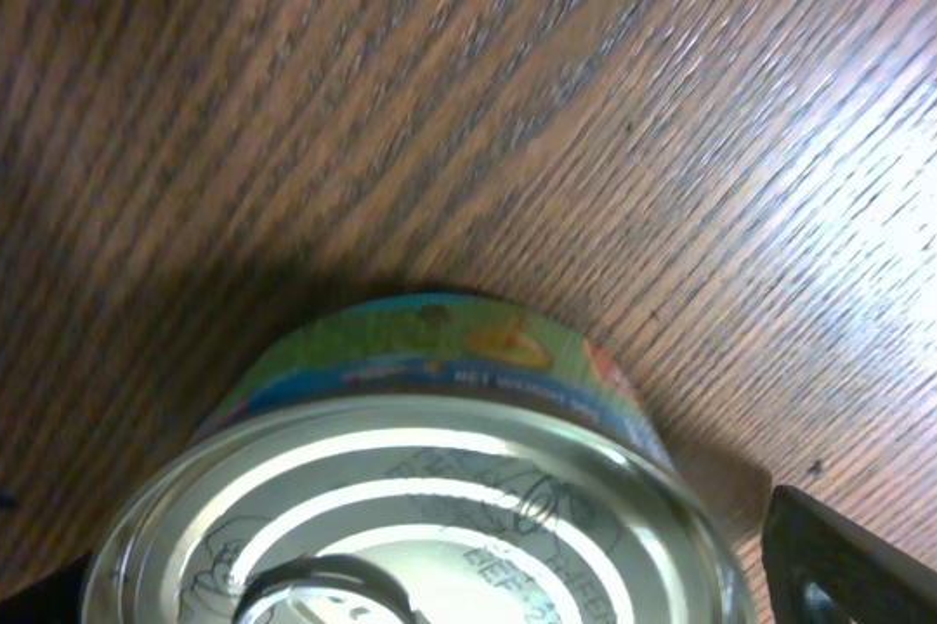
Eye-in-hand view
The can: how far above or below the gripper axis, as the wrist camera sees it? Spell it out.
Up three centimetres.

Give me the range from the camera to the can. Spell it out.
Six centimetres.

